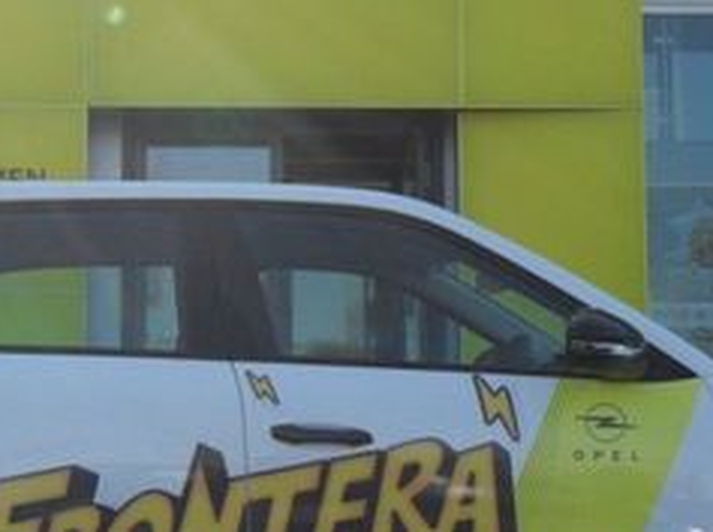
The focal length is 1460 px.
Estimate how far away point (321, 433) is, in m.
3.248
